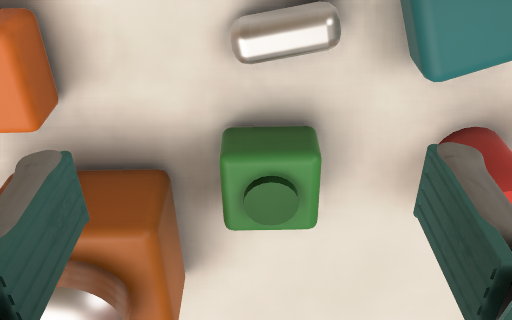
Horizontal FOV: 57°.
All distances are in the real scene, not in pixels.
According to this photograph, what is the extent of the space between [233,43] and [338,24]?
0.165 feet

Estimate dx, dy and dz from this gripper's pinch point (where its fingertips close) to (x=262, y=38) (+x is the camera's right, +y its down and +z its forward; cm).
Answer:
(0.5, -6.3, 8.7)

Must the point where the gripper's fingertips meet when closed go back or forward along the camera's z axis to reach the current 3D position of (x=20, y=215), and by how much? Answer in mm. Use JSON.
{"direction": "back", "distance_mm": 29}

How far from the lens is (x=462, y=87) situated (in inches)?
10.32

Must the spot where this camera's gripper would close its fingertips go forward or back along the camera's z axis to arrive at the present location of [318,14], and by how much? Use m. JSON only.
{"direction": "forward", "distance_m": 0.084}

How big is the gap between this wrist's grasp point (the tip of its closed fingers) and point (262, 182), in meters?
0.113

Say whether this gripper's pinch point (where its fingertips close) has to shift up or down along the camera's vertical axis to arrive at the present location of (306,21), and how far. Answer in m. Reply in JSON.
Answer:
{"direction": "up", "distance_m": 0.070}

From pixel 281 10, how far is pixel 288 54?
2.1 cm

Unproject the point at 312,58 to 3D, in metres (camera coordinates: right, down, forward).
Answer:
(0.030, -0.054, 0.252)

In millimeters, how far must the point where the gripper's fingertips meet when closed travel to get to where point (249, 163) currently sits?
112

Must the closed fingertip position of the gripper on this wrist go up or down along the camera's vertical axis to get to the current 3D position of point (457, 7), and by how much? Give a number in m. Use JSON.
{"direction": "up", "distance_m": 0.071}

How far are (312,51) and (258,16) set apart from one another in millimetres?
31

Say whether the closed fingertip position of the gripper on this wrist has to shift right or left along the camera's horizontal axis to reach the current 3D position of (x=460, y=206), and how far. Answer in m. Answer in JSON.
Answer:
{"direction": "right", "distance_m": 0.049}

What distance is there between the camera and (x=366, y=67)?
0.838ft

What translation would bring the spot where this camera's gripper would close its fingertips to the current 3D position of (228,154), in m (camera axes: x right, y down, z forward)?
(-0.013, -0.009, 0.113)

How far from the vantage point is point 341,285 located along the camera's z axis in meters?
0.353

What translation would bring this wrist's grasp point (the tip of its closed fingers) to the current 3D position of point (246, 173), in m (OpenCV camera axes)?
(-0.003, 0.001, 0.115)

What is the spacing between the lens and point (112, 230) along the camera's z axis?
24.5 centimetres

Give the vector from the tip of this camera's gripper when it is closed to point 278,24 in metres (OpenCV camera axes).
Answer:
(0.012, -0.069, 0.086)

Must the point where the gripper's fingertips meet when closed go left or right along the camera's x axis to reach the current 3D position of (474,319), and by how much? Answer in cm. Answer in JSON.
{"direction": "right", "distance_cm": 5.0}
